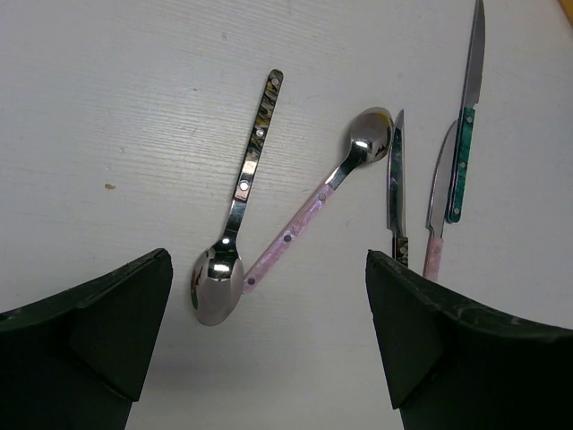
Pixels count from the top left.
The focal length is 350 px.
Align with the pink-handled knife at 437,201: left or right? Right
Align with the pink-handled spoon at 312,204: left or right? Right
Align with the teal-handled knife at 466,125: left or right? Right
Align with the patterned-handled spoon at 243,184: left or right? Left
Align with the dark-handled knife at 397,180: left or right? Right
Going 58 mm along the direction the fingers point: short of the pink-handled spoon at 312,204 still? Yep
